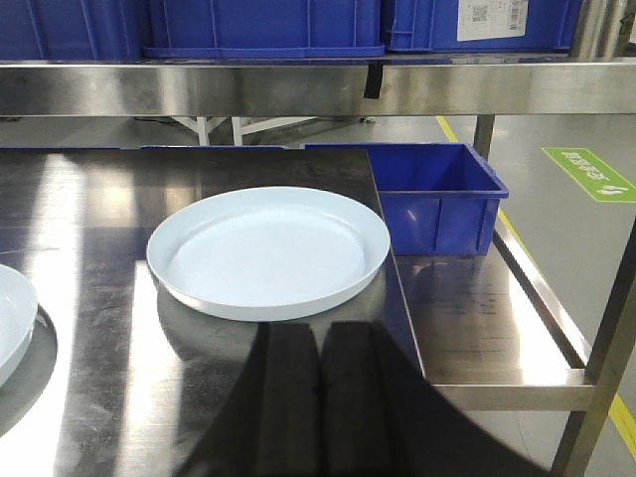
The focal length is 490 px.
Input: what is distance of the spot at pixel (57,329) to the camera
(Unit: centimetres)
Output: 32 cm
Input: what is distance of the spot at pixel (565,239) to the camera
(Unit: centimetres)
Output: 196 cm
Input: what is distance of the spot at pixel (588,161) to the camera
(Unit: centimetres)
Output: 264 cm
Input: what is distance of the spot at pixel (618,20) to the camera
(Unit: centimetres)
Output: 59 cm
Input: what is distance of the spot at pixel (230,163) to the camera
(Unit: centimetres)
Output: 58 cm
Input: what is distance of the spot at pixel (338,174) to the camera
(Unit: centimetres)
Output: 55 cm
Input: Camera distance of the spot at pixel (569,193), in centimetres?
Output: 232 cm
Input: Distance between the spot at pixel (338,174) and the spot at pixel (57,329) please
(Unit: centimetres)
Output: 32 cm
